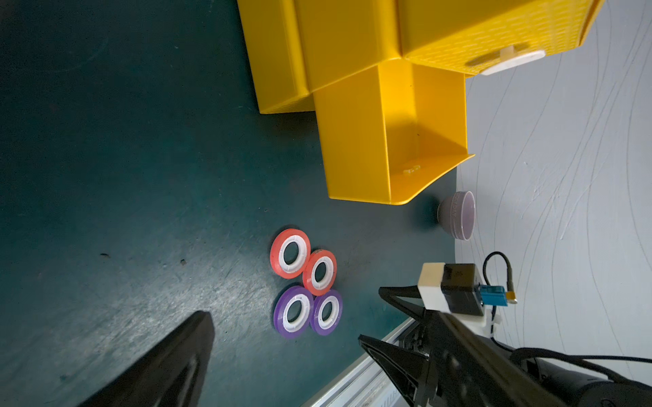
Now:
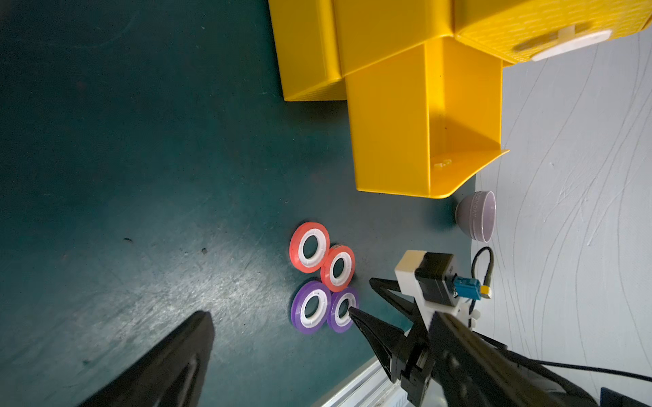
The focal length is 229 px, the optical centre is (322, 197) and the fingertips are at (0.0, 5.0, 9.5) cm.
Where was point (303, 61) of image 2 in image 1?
[275, 77]
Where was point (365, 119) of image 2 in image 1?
[332, 131]
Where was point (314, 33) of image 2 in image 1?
[284, 52]
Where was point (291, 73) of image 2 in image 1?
[265, 88]
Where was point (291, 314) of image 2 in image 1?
[273, 320]
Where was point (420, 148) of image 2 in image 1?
[379, 159]
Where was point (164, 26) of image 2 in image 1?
[137, 47]
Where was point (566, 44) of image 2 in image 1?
[508, 62]
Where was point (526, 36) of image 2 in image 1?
[471, 55]
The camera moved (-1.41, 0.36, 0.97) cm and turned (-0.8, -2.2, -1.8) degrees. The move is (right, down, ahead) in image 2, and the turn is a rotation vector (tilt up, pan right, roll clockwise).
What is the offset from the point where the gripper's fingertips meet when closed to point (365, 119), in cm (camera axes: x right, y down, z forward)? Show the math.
Match in image 1: (332, 131)
Lens distortion: small
Without the rotation = (332, 131) rotated by (0.8, 2.2, 1.8) degrees = (343, 128)
Parallax in x = 343 - 365 = -22 px
Pixels from centre = 343 - 322 = 21 px
Depth = (focal length * move right - pixels from centre * move ahead) / parallax = (229 * (-1.41) - 21 * 0.97) / (-22) = (-322.89 - 20.37) / (-22) = -343.26 / (-22) = 15.6 cm
Right of the camera: about 2.9 cm
Down from the camera: about -5.0 cm
Offset = (right, down, depth) - fingertips = (2.9, -5.0, 15.6) - (0.0, 5.0, 9.5) = (2.9, -10.0, 6.1) cm
Between the fingers? no
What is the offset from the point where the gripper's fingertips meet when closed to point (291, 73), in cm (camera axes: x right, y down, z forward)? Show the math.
Match in image 1: (265, 88)
Lens distortion: small
Without the rotation = (265, 88) rotated by (0.8, 2.2, 1.8) degrees = (277, 83)
Parallax in x = 277 - 291 = -14 px
Pixels from centre = 277 - 322 = -45 px
Depth = (focal length * move right - pixels from centre * move ahead) / parallax = (229 * (-1.41) - (-45) * 0.97) / (-14) = (-322.89 - (-43.65)) / (-14) = -279.24 / (-14) = 19.9 cm
Right of the camera: about -2.7 cm
Down from the camera: about -10.1 cm
Offset = (right, down, depth) - fingertips = (-2.7, -10.1, 19.9) - (0.0, 5.0, 9.5) = (-2.7, -15.1, 10.4) cm
Between the fingers? no
